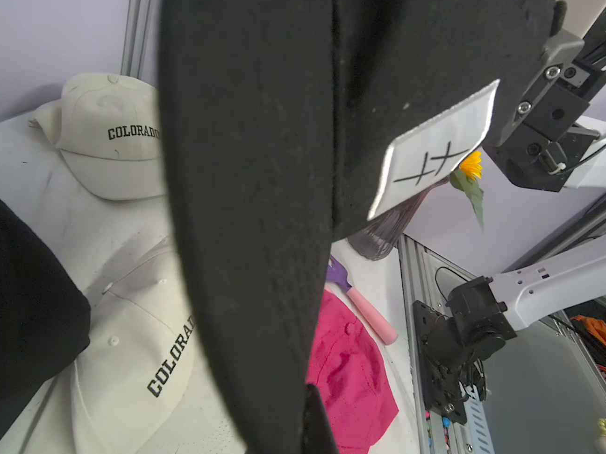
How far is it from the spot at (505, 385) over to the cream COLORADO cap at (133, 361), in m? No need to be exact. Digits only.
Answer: 0.64
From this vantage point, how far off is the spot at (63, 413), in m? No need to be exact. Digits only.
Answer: 0.27
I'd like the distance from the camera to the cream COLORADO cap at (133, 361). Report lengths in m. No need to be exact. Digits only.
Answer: 0.28
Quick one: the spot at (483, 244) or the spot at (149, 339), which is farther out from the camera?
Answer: spot at (483, 244)
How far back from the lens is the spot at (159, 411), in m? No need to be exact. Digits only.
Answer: 0.28
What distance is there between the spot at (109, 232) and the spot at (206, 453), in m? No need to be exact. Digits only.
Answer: 0.28
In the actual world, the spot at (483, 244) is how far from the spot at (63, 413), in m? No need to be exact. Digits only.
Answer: 0.85
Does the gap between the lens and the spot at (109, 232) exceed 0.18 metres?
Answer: yes
